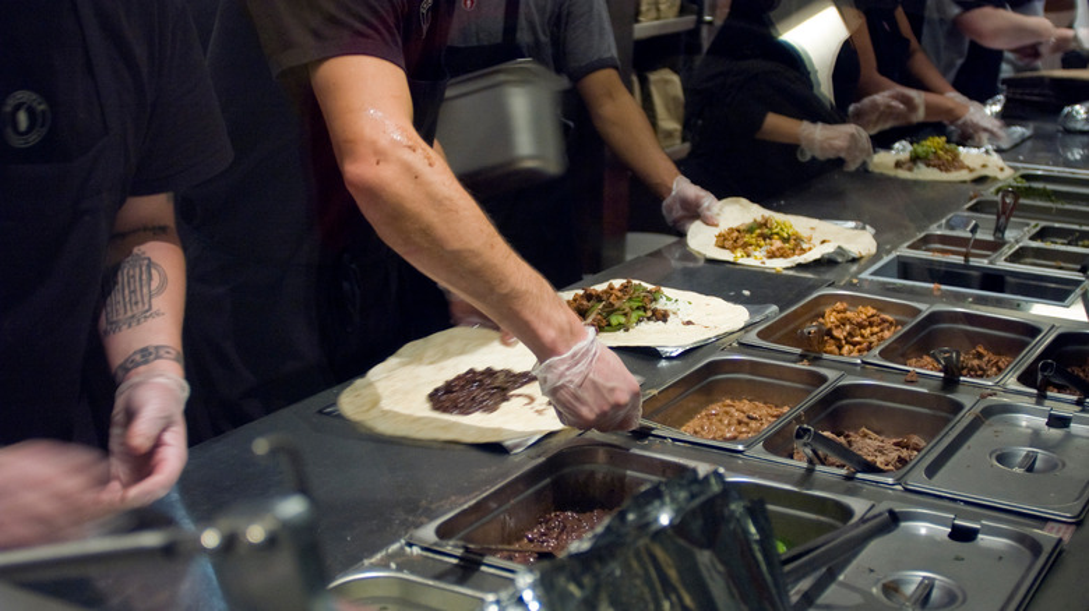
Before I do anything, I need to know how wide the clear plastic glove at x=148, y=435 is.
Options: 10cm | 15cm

10cm

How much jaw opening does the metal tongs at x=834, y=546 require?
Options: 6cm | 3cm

3cm

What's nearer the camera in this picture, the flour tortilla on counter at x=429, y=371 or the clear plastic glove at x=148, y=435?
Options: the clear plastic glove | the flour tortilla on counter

the clear plastic glove

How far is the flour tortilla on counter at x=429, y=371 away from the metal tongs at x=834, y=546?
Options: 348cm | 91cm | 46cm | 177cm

91cm

